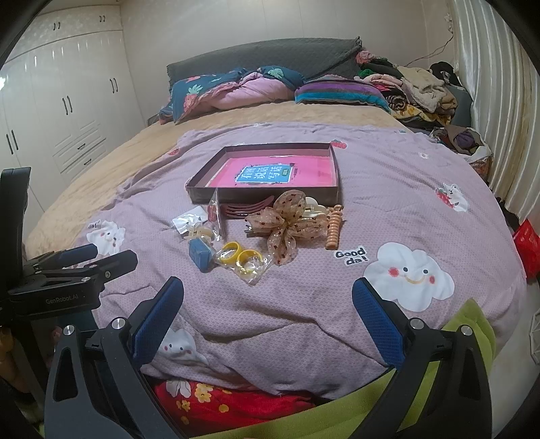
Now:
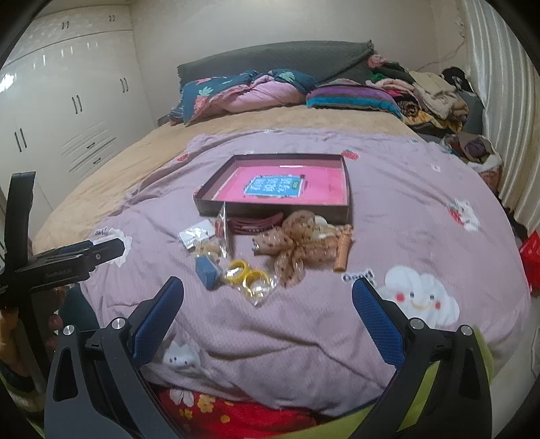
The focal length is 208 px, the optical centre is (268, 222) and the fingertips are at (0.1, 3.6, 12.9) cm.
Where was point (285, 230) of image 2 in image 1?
[276, 210]
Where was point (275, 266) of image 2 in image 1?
[268, 245]
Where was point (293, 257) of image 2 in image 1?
[286, 236]
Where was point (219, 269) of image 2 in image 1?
[213, 250]
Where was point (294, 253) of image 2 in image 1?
[286, 232]
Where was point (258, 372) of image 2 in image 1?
[255, 353]
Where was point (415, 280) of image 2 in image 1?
[408, 256]
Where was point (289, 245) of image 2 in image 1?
[281, 223]
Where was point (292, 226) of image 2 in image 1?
[283, 205]
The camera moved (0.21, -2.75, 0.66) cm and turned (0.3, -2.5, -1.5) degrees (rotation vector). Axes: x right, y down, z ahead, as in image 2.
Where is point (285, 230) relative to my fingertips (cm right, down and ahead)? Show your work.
Same point in image 1: (276, 210)
Lens distortion: small
Corrected for the turn = (276, 210) rotated by (-0.3, 2.5, 1.5) degrees = (285, 211)
Shift in y = 211 - 230 = -19 px
Pixels from centre = 211 - 222 = -11 px
Depth = (focal length * move down - pixels from centre * move ahead) / shift = (208 * (-2.75) - (-11) * 0.66) / (-19) = (-572 - (-7.26)) / (-19) = -564.74 / (-19) = 29.7 cm
Right of the camera = (x - centre x) * depth / focal length = (285 - 268) * 29.7 / 208 = 2.4 cm
Down from the camera = (y - centre y) * depth / focal length = (230 - 222) * 29.7 / 208 = 1.1 cm
Offset = (right, down, depth) - fingertips = (2.4, 1.1, 29.7) - (0.1, 3.6, 12.9) = (2.3, -2.5, 16.8) cm
Between the fingers? no
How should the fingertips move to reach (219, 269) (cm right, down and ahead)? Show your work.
Same point in image 1: (213, 250)
Lens distortion: small
Corrected for the turn = (213, 250) rotated by (-0.3, 2.5, 1.5) degrees = (222, 249)
Shift in y = 249 - 269 = -20 px
Pixels from centre = 249 - 222 = 27 px
Depth = (focal length * move down - pixels from centre * move ahead) / shift = (208 * (-2.75) - 27 * 0.66) / (-20) = (-572 - 17.82) / (-20) = -589.82 / (-20) = 29.5 cm
Right of the camera ≈ -7.1 cm
Down from the camera ≈ 7.0 cm
Offset = (right, down, depth) - fingertips = (-7.1, 7.0, 29.5) - (0.1, 3.6, 12.9) = (-7.2, 3.4, 16.6) cm
Between the fingers? no
